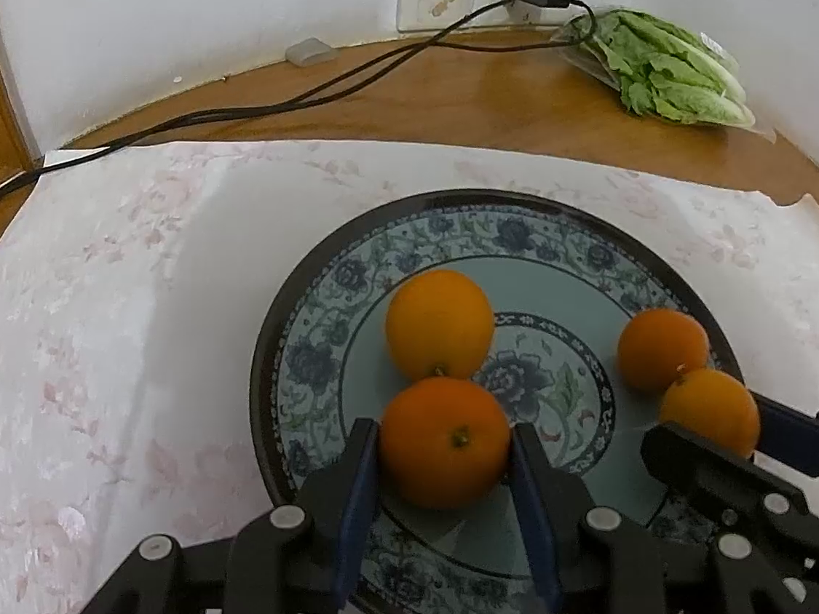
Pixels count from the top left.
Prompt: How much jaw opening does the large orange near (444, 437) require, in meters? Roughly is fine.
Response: 0.03

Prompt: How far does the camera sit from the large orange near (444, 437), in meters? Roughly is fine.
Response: 0.10

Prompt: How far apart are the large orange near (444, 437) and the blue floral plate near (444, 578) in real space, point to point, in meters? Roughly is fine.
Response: 0.04

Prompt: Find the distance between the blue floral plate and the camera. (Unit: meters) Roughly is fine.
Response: 0.11

